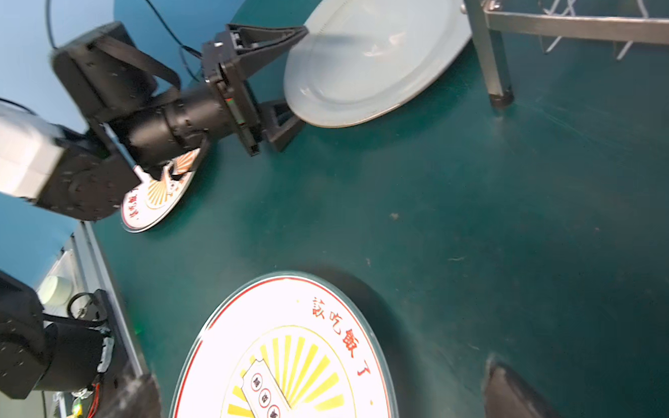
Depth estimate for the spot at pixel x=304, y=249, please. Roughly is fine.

31 cm

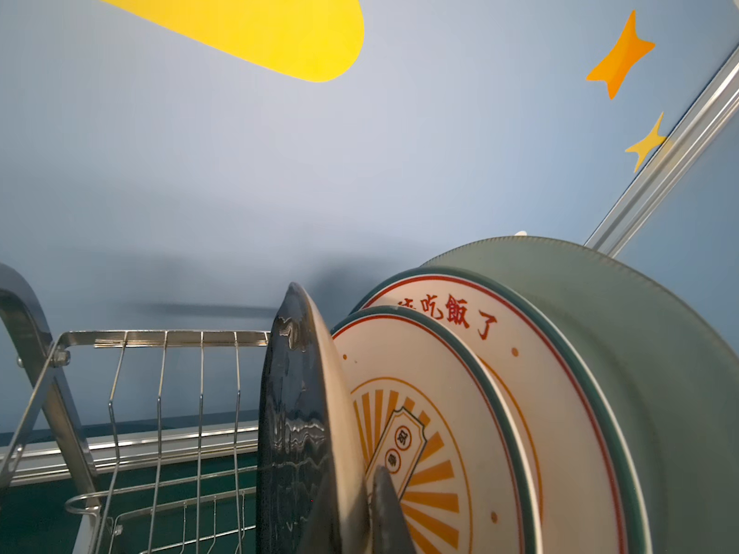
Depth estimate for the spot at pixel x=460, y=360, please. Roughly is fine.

15 cm

